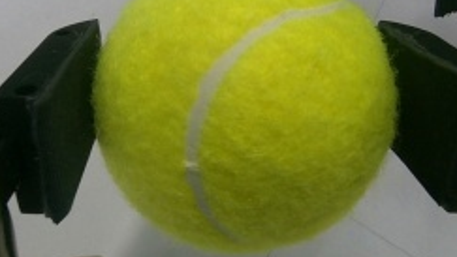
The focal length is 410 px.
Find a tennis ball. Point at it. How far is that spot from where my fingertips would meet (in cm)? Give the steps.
Where the fingertips would meet: at (228, 66), depth ≈ 10.8 cm
Tennis ball: at (245, 98), depth ≈ 7.6 cm
Forward = object depth - fingertip depth = 7.6 - 10.8 = -3.2 cm
Right of the fingertips ≈ 0.2 cm
Down from the fingertips ≈ 0.7 cm
Straight-line distance = sqrt(forward^2 + right^2 + down^2) = sqrt((-3.2)^2 + 0.2^2 + 0.7^2) = 3.3 cm
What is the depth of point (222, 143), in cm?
7.7
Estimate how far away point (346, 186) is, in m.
0.084
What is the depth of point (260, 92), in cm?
7.6
